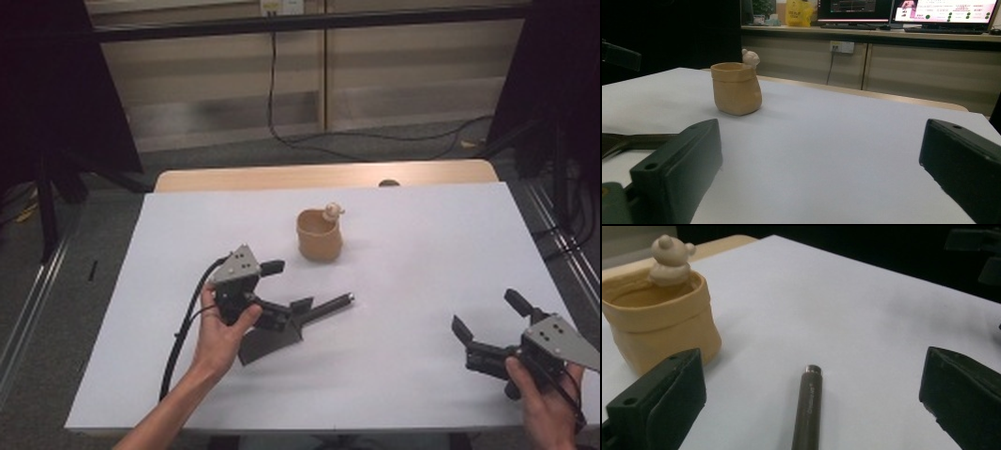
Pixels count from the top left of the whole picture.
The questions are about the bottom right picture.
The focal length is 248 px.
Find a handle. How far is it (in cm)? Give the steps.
Pixel: (806, 423)
Edges: (795, 421), (819, 423)
Span in the image = √((819 - 795)² + (423 - 421)²) = 24 px
Real span ≈ 1.8 cm
Distance from the camera = focal length · real span / span in the image = 248 · 1.8 / 24 = 18.6 cm
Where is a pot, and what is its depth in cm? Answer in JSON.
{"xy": [657, 318], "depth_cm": 16.9}
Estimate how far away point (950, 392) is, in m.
0.08
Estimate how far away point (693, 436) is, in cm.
17.7
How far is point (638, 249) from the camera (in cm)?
143.0
